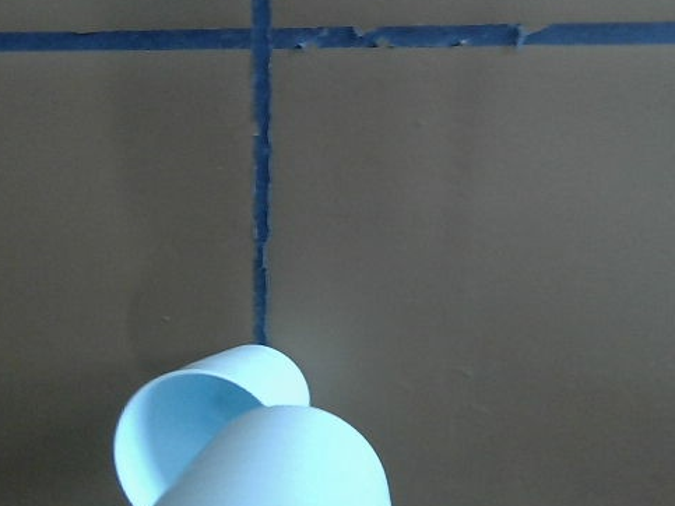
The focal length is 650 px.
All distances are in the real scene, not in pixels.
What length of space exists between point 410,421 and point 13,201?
0.247 m

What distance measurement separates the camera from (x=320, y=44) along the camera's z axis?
12.59 inches

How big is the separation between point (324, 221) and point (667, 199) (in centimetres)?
16.3

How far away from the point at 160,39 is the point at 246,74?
0.049 m

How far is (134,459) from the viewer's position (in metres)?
0.301

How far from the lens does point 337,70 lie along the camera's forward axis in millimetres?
320

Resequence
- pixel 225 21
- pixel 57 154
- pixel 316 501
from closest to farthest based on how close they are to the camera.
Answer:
pixel 316 501 < pixel 225 21 < pixel 57 154

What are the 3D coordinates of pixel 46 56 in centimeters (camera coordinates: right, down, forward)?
(-15.4, -10.4, 34.4)

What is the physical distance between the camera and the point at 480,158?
1.028 feet

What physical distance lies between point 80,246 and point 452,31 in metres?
0.225

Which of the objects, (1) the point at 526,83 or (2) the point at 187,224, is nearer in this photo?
(1) the point at 526,83

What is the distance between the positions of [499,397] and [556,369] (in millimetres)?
32

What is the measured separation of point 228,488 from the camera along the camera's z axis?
130mm

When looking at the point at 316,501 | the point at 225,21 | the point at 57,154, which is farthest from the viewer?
the point at 57,154

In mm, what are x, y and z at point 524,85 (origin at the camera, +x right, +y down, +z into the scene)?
(88, -79, 306)

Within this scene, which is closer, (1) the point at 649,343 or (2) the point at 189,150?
(1) the point at 649,343

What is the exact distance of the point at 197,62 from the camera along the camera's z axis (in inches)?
13.04

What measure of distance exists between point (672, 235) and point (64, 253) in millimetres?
312

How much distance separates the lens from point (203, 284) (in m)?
0.345

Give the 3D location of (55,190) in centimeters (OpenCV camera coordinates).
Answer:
(-15.3, -3.4, 35.3)

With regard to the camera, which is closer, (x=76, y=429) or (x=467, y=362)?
(x=467, y=362)

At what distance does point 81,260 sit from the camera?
35.5cm

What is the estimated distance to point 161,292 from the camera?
1.147 ft
